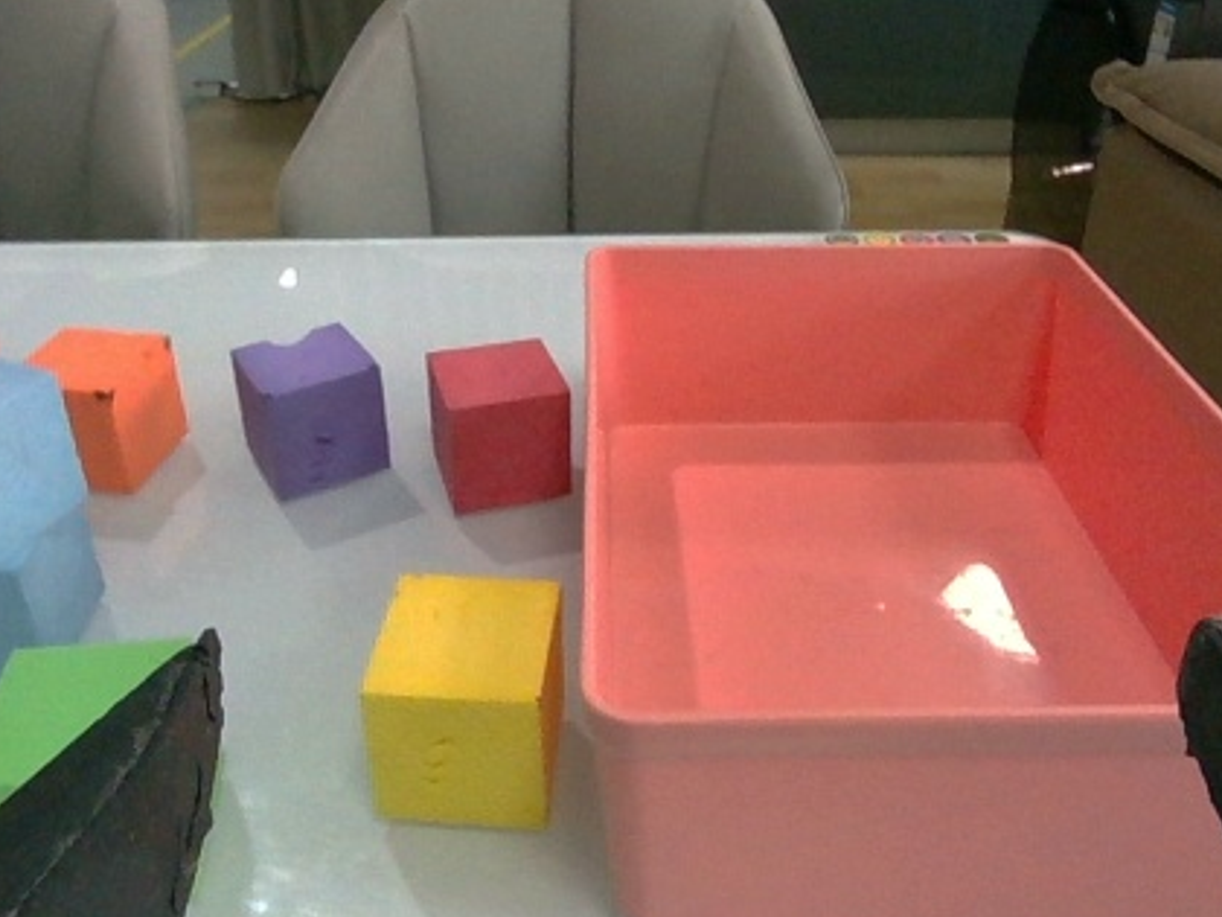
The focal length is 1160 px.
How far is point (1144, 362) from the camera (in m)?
0.494
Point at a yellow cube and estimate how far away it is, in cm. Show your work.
Position in the image: (464, 679)
Endpoints: (457, 822), (467, 578)
Size in pixels = √((467 - 457)² + (822 - 578)²) = 244 px
Real size ≈ 8.4 cm
Distance = focal length × real size / size in pixels = 1160 × 8.4 / 244 = 39.9 cm
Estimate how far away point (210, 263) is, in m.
0.859
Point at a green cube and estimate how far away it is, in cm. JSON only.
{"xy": [56, 691], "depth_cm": 37.7}
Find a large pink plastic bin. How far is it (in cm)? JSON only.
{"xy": [917, 516], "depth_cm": 56.0}
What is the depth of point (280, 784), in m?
0.427
